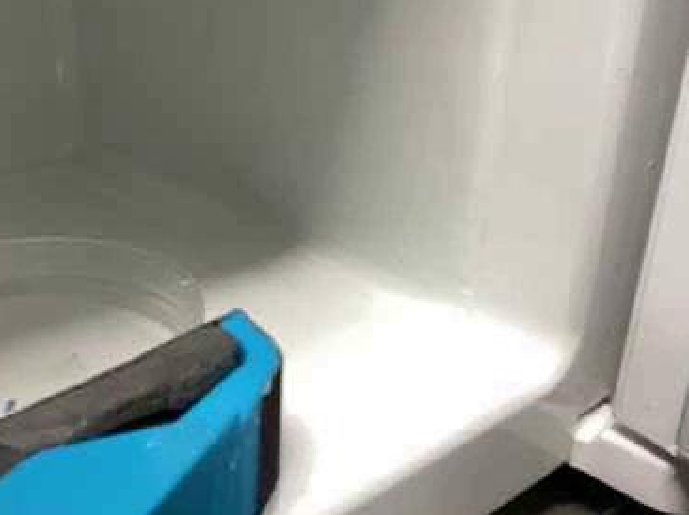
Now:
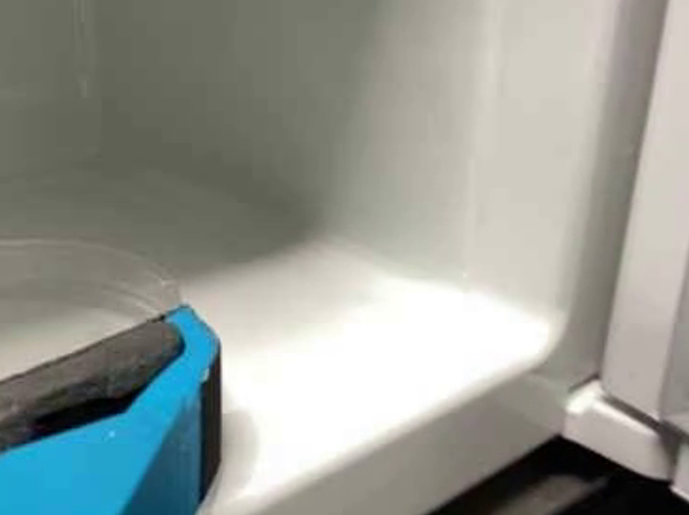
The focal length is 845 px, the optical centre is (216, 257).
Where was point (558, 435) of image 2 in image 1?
[565, 463]
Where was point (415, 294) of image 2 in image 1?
[413, 311]
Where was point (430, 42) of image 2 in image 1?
[432, 41]
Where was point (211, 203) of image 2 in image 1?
[195, 206]
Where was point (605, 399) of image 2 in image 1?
[616, 428]
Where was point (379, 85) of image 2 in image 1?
[376, 86]
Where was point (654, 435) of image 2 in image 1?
[669, 468]
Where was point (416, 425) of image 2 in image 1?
[417, 467]
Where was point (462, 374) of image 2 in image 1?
[465, 407]
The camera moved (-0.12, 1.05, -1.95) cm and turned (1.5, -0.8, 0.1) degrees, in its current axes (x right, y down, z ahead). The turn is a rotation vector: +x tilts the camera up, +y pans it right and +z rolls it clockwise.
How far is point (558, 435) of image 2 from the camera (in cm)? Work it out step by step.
Match in image 1: (565, 463)
Lens distortion: small
With the camera's turn undone = (565, 463) rotated by (-1.5, 0.8, -0.1) degrees = (582, 487)
Parallax in y = 487 − 435 = 52 px
Pixels from centre = 487 − 257 = 230 px
Depth = (focal length × move down − pixels from centre × move ahead) / parallax = (845 × 1.05 − 230 × (-1.95)) / 52 = (887.25 − (-448.5)) / 52 = 1335.75 / 52 = 25.7 cm
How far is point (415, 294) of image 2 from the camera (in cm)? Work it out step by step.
Match in image 1: (413, 311)
Lens distortion: small
With the camera's turn undone = (413, 311) rotated by (-1.5, 0.8, -0.1) degrees = (426, 333)
Parallax in y = 333 − 294 = 39 px
Pixels from centre = 333 − 257 = 76 px
Depth = (focal length × move down − pixels from centre × move ahead) / parallax = (845 × 1.05 − 76 × (-1.95)) / 39 = (887.25 − (-148.2)) / 39 = 1035.45 / 39 = 26.6 cm
